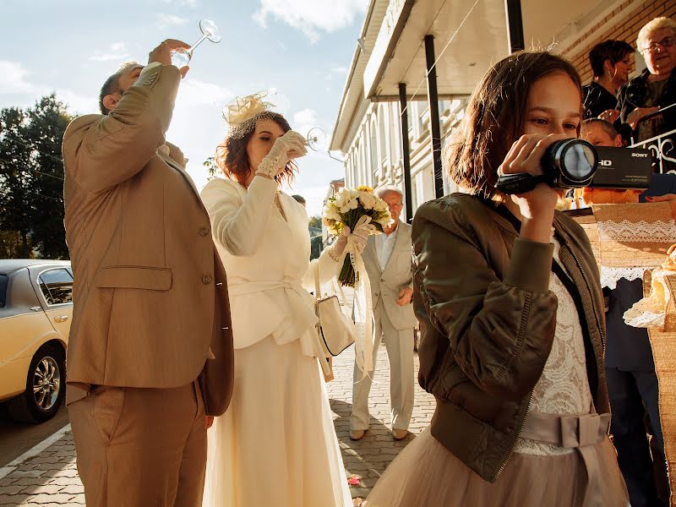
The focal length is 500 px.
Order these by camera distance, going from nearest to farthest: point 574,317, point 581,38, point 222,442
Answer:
point 574,317, point 222,442, point 581,38

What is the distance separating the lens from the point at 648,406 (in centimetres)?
269

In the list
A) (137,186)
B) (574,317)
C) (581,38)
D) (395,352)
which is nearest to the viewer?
(574,317)

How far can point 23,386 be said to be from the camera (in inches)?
220

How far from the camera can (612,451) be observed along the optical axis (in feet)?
4.15

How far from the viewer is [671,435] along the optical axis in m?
2.30

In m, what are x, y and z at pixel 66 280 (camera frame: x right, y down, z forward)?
(-3.82, 0.39, 7.08)

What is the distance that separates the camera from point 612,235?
8.05 feet

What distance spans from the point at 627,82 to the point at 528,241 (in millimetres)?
4307

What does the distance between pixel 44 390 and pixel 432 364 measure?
20.5 ft

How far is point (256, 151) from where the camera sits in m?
2.76

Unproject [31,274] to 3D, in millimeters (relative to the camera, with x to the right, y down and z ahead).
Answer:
(-3821, 258, 6289)

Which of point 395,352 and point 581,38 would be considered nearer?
point 395,352

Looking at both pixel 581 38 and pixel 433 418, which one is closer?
pixel 433 418

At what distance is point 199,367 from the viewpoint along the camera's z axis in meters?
1.78

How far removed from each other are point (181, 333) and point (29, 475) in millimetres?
3610

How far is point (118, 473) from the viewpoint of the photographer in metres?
1.60

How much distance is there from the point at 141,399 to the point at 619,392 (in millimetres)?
2527

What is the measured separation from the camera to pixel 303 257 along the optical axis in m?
2.72

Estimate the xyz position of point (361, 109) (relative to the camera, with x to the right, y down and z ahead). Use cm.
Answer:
(134, -831, 2908)

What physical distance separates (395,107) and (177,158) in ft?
63.4

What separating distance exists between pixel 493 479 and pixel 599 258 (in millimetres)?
1779
